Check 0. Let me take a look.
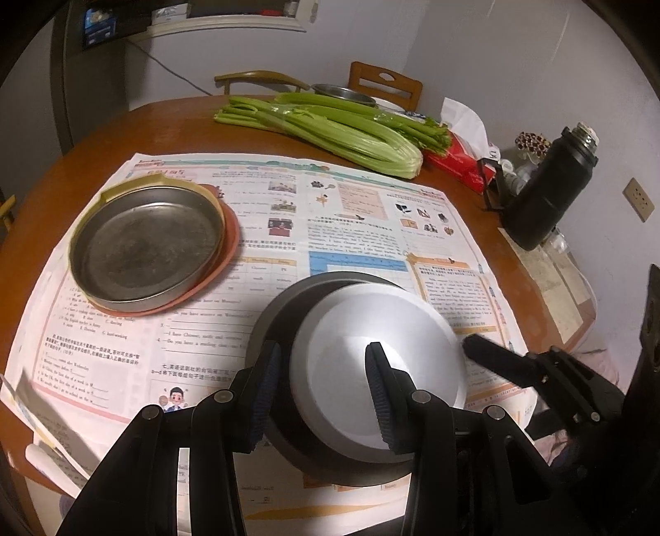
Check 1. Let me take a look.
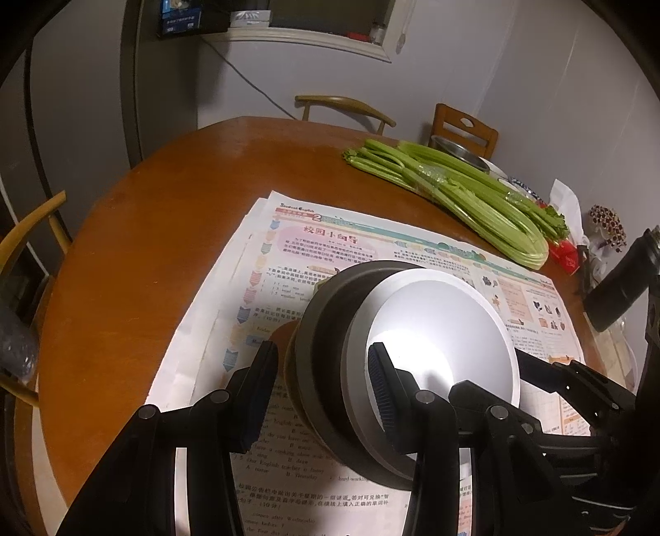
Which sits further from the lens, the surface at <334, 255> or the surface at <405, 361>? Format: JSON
{"answer": "surface at <334, 255>"}

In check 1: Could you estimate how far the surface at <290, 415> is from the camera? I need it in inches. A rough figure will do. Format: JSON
{"answer_in": 6}

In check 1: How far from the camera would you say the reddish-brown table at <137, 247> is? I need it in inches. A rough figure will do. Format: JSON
{"answer_in": 8}

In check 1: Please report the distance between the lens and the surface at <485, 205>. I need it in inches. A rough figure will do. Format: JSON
{"answer_in": 14}

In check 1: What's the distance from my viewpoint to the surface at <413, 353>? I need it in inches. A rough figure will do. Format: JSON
{"answer_in": 6}

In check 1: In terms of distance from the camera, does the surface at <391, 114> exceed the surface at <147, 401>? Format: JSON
{"answer": true}

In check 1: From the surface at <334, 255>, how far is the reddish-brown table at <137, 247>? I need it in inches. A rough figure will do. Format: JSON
{"answer_in": 8}

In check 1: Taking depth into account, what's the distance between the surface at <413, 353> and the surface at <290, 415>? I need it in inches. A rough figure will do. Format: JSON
{"answer_in": 4}

